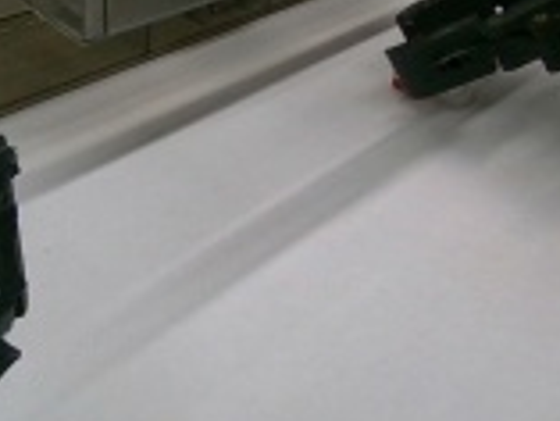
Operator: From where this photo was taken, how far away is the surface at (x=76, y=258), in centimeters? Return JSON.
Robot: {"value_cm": 24.0}
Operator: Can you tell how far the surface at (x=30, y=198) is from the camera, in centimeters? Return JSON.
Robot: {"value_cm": 25.9}
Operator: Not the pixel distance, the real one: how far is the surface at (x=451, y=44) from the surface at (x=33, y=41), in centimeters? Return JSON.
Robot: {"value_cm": 15.4}
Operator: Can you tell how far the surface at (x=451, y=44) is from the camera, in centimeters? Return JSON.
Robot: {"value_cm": 29.0}
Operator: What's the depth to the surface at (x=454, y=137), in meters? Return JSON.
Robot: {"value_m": 0.309}
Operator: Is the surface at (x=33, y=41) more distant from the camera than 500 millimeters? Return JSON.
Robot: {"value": false}
